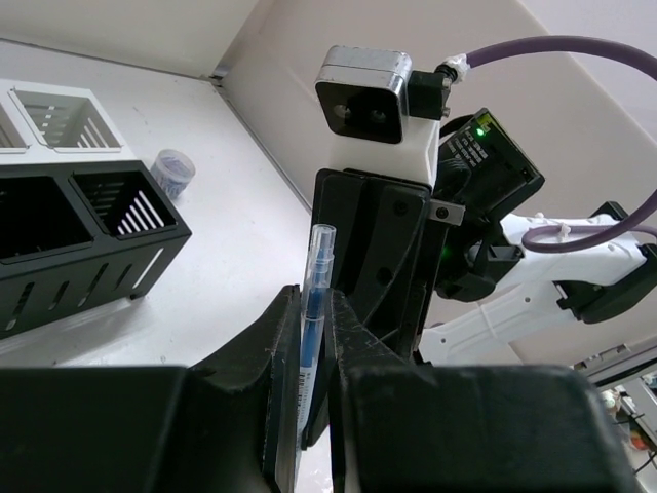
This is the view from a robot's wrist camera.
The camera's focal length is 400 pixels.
- How far is the spot at (253,233) from where the picture was taken?
- Depth: 71.1cm.
- How far off is the spot at (528,359) from whoever took this picture?
- About 79.8cm.
- Depth-wise, the spot at (331,163) or the spot at (344,31): which comes first?
- The spot at (331,163) is nearer.
- Taking the spot at (223,306) as the closer one, how much farther is the spot at (224,75)?
- It's 44.1cm deeper.
